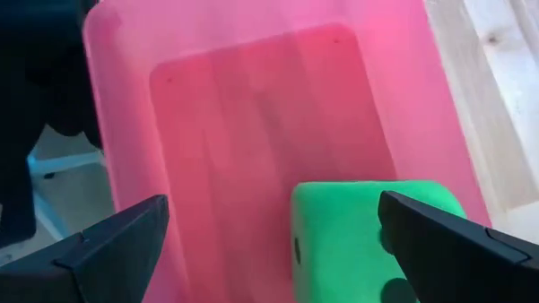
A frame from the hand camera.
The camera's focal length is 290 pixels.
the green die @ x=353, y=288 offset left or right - right: 3.4 centimeters
